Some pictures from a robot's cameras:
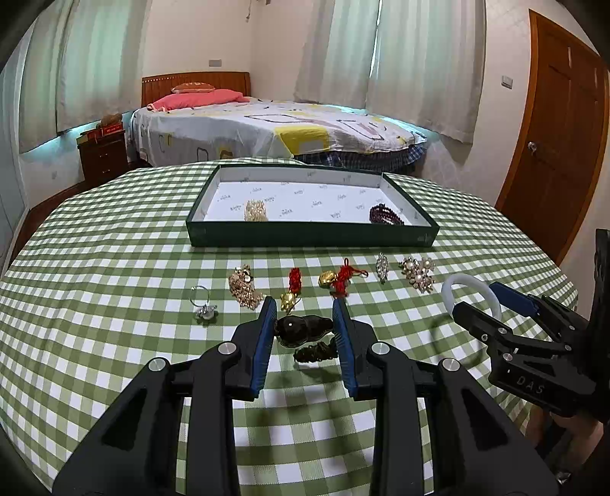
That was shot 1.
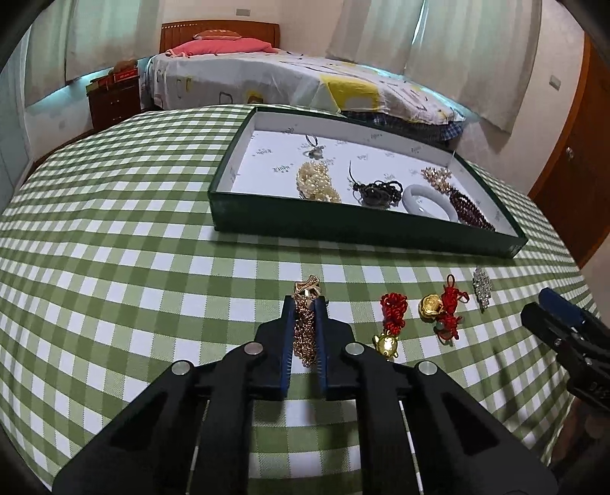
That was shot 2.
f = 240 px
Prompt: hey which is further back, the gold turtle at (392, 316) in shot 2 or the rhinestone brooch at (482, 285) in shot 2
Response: rhinestone brooch

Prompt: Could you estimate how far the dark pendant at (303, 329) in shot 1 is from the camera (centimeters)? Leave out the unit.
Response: 11.3

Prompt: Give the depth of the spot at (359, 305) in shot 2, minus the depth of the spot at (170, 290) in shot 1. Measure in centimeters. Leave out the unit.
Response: -6.2

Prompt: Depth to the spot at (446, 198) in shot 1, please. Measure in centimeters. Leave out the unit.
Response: 52.1

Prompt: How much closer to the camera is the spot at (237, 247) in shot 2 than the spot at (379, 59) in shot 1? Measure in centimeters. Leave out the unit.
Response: 121.8

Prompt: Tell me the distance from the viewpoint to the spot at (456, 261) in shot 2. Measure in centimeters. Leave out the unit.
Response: 18.6

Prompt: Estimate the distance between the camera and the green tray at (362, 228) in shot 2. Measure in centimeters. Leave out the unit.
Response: 16.4

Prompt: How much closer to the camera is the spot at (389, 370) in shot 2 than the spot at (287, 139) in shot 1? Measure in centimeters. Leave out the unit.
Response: 54.6

